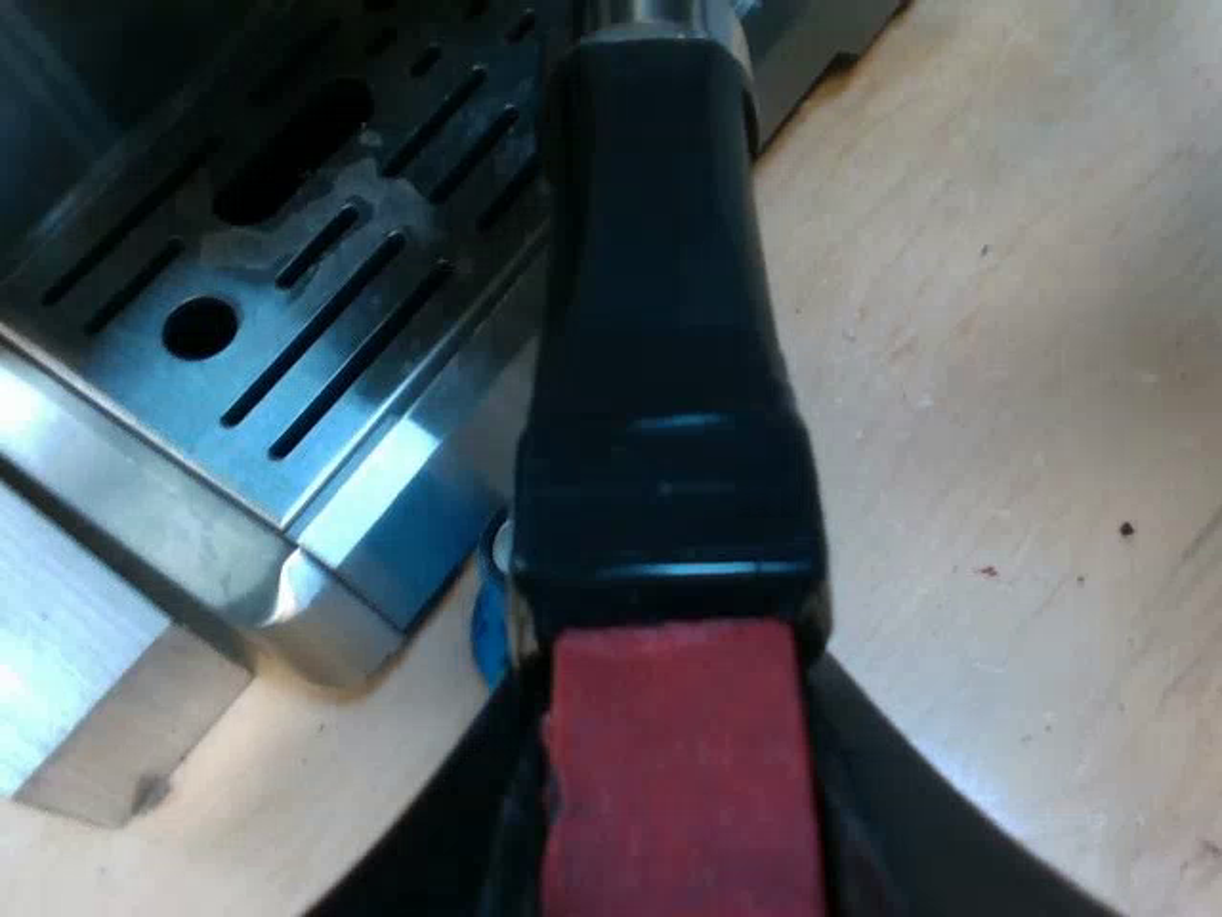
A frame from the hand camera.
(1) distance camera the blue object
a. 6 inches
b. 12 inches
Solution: b.
